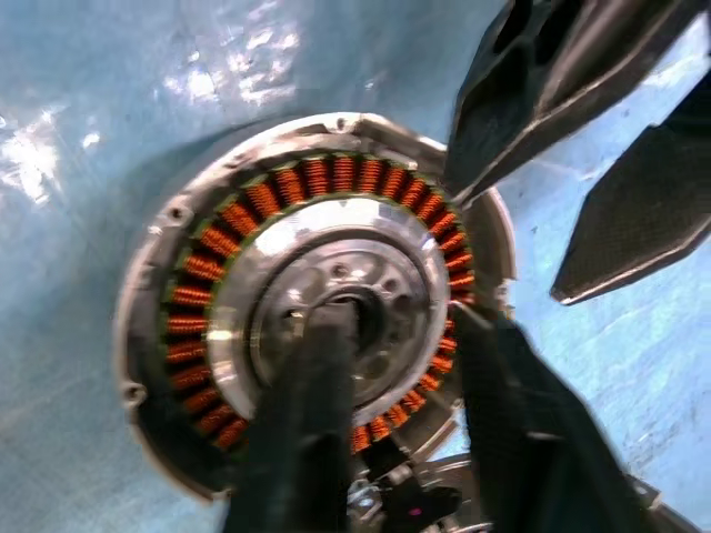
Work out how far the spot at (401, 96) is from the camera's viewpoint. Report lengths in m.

0.120 meters or so.

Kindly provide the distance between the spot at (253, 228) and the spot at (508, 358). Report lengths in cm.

About 5.5 centimeters, straight-line.

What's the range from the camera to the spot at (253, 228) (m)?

About 0.090 meters.

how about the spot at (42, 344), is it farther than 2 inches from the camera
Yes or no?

yes

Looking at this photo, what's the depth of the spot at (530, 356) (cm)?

7.7 centimeters or so.

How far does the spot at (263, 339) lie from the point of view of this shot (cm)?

9.6 centimeters.

